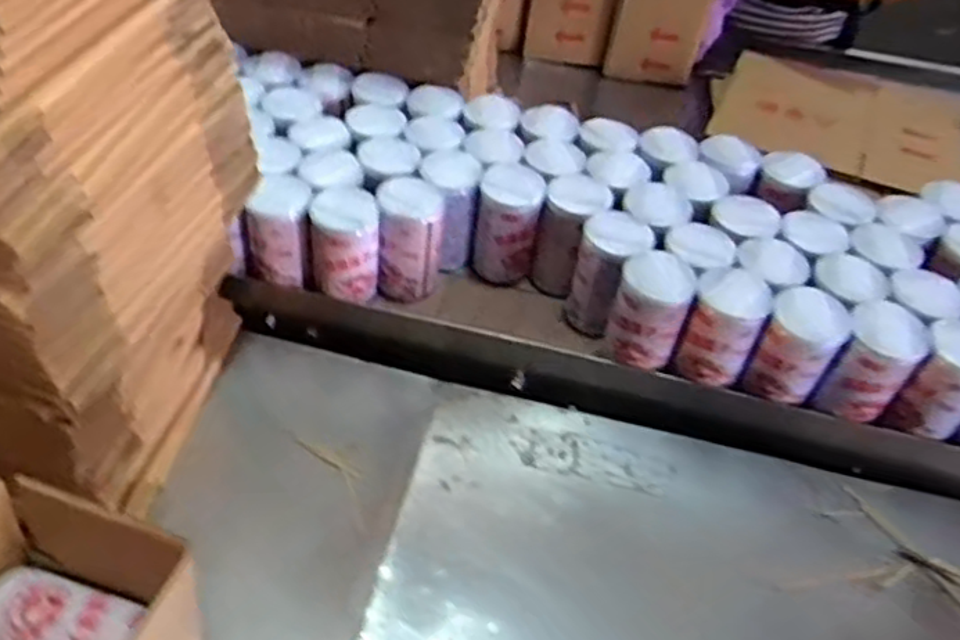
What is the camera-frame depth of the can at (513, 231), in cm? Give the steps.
Edges: (517, 163), (493, 284)
True span parallel to the image plane: about 13.1 cm
Apparent span = sqrt((517 - 493)^2 + (284 - 163)^2) = 123 px
Focal length: about 830 px
Distance = focal length * true span / apparent span = 830 * 13.1 / 123 = 88.4 cm
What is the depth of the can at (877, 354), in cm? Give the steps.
Edges: (900, 305), (848, 420)
True span parallel to the image plane: about 11.1 cm
Apparent span = sqrt((900 - 848)^2 + (420 - 305)^2) = 126 px
Distance = focal length * true span / apparent span = 830 * 11.1 / 126 = 73.1 cm
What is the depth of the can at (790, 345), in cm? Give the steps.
Edges: (821, 289), (776, 402)
True span parallel to the image plane: about 10.9 cm
Apparent span = sqrt((821 - 776)^2 + (402 - 289)^2) = 122 px
Distance = focal length * true span / apparent span = 830 * 10.9 / 122 = 74.2 cm
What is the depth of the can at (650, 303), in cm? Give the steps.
Edges: (668, 252), (635, 367)
True span parallel to the image plane: about 10.8 cm
Apparent span = sqrt((668 - 635)^2 + (367 - 252)^2) = 120 px
Distance = focal length * true span / apparent span = 830 * 10.8 / 120 = 74.7 cm
